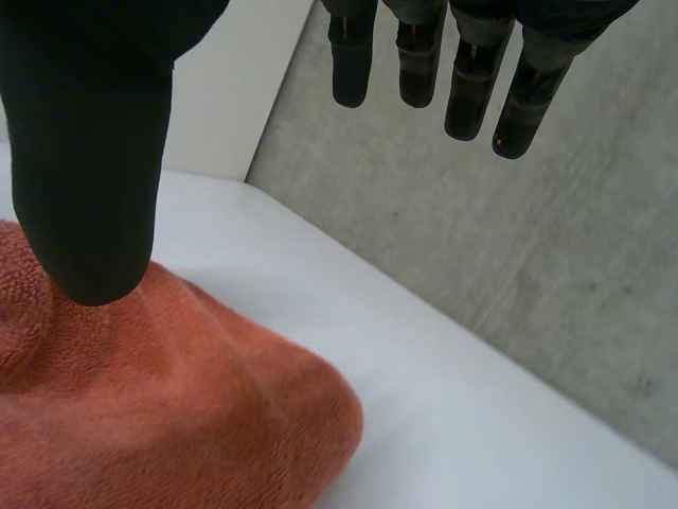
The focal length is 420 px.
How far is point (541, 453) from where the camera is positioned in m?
0.416

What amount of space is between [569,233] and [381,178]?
0.312m

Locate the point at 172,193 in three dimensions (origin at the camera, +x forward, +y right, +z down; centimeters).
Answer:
(63.6, -24.9, -8.8)

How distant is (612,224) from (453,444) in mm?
378

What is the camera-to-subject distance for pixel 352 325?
491 millimetres

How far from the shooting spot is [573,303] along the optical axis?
57.4 cm

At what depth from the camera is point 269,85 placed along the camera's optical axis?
834 millimetres

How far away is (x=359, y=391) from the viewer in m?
0.379

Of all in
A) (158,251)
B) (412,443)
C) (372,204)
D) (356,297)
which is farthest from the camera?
(372,204)

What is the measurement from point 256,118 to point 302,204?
20.1cm

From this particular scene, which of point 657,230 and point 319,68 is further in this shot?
point 319,68

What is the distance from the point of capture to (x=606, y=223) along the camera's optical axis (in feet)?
1.807

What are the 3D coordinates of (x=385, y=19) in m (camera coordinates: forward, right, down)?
(0.737, 0.089, -0.411)

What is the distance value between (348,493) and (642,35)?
629 millimetres

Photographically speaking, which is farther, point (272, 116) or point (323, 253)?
point (272, 116)

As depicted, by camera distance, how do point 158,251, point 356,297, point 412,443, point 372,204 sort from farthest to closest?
point 372,204 → point 356,297 → point 158,251 → point 412,443

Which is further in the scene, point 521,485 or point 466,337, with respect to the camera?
point 466,337

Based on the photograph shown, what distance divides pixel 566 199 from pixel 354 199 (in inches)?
13.72

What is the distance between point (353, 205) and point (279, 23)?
1.205 ft

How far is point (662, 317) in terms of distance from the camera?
51.8 centimetres

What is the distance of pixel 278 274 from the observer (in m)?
0.527

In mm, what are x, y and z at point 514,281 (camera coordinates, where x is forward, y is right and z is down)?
(618, 266, 45)

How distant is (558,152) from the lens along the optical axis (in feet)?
1.908
